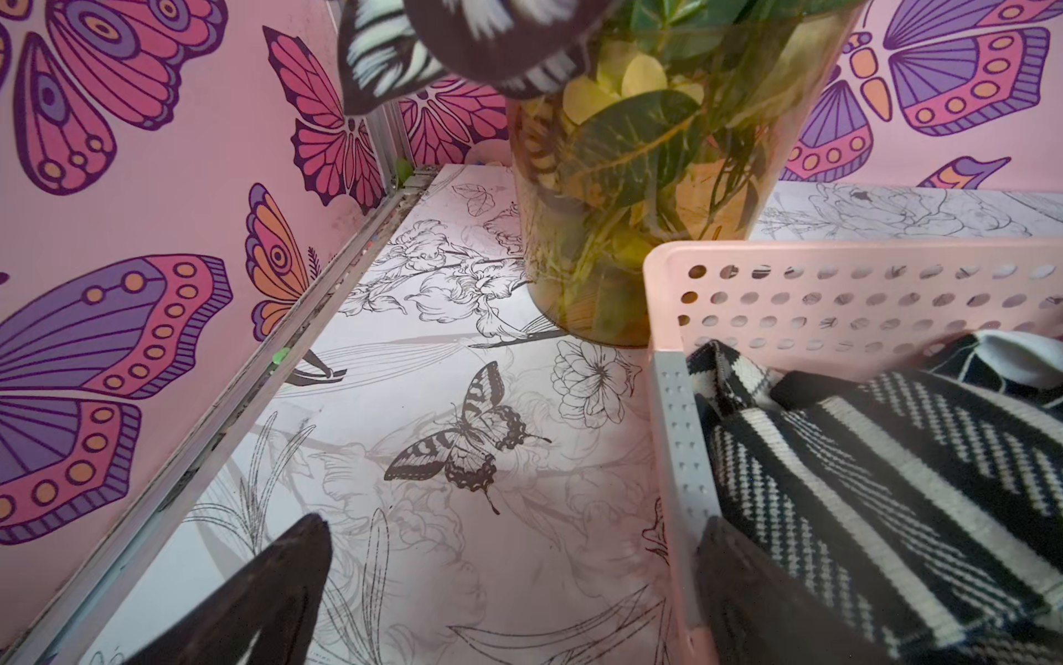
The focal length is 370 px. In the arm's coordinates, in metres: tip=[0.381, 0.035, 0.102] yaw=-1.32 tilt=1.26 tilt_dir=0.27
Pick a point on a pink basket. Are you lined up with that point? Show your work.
Pink basket: pixel (843, 310)
Going straight down, the gripper lands at: (528, 612)
Error right in the picture ≈ 0.166 m
Error up in the picture ≈ 0.106 m
Picture right, in the arm's axes = (cos(yaw), sin(yaw)) = (cos(-1.32), sin(-1.32)) = (0.248, -0.969)
Picture up, in the arm's axes = (-sin(yaw), cos(yaw)) = (0.969, 0.248)
Move = error right · picture right + error up · picture up = 0.166 · (0.248, -0.969) + 0.106 · (0.969, 0.248) = (0.144, -0.135) m
Target = tip + move = (0.381, 0.035) + (0.144, -0.135) = (0.525, -0.100) m
Length of the move = √(0.144² + (-0.135)²) = 0.197 m
Lined up (within 0.02 m)? 0.197 ≥ 0.02, so no
